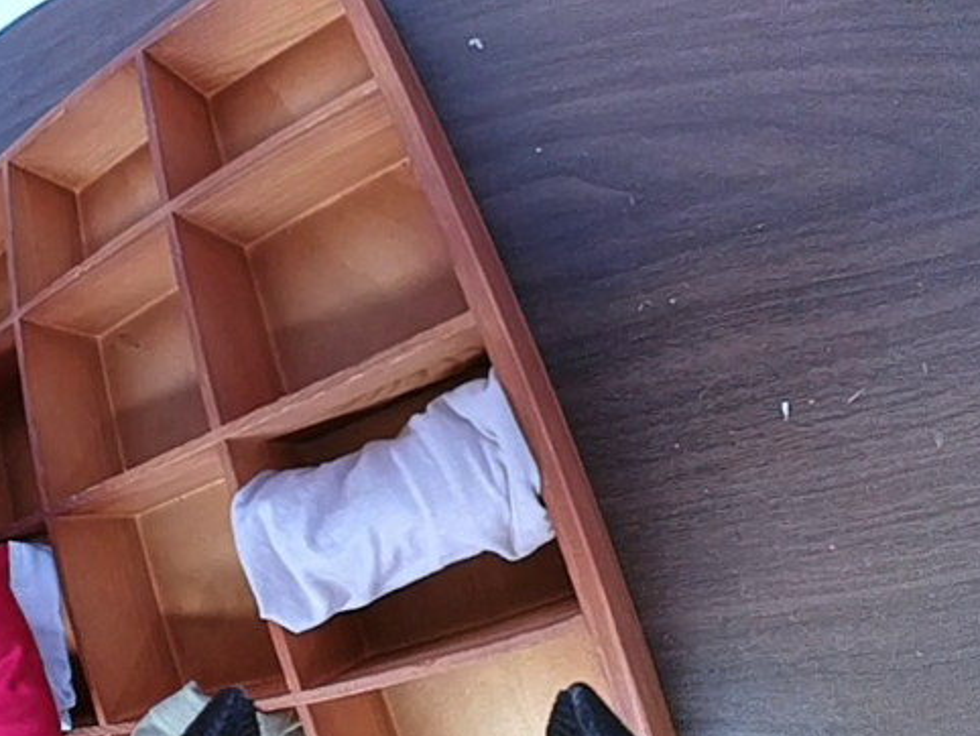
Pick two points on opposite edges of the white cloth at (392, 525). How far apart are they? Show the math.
True size ≈ 4.1 cm
Endpoints: (362, 447), (415, 581)
Size in pixels = sqrt((415 - 362)^2 + (581 - 447)^2) = 144 px
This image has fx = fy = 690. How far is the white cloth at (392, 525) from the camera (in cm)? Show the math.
Depth = focal length * true size / size in pixels = 690 * 4.1 / 144 = 19.6 cm
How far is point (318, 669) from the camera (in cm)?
19.2
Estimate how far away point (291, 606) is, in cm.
18.4
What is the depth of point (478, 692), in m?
0.206
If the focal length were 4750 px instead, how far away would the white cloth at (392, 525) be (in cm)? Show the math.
Depth = focal length * true size / size in pixels = 4750 * 4.1 / 144 = 135.2 cm
